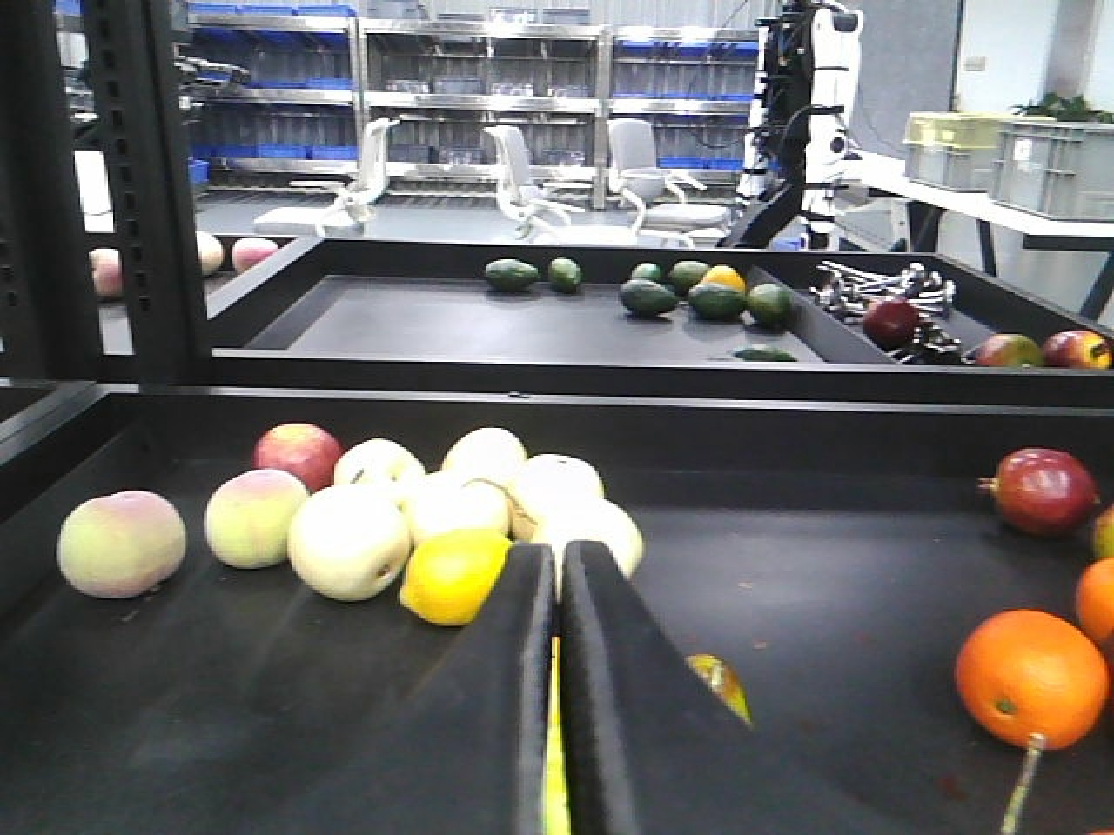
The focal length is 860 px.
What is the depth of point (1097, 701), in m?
0.489
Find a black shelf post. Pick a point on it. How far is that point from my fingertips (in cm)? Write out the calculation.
Where the fingertips would meet: at (554, 606), depth ~ 12.0 cm
Black shelf post: at (141, 174), depth ~ 79.9 cm
Forward = object depth - fingertip depth = 79.9 - 12.0 = 67.9 cm
Right of the fingertips ~ -37.8 cm
Down from the fingertips ~ -23.0 cm
Total distance = sqrt(forward**2 + right**2 + down**2) = sqrt(67.9**2 + (-37.8)**2 + (-23.0)**2) = 81.0 cm
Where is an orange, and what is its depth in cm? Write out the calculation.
Position in the image: (1031, 675)
Edges: (1001, 740), (1062, 618)
Size in pixels = sqrt((1062 - 1001)**2 + (740 - 618)**2) = 136 px
Real size ~ 8.1 cm
Depth = focal length * real size / size in pixels = 860 * 8.1 / 136 = 51.2 cm
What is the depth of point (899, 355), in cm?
121.0
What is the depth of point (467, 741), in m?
0.071
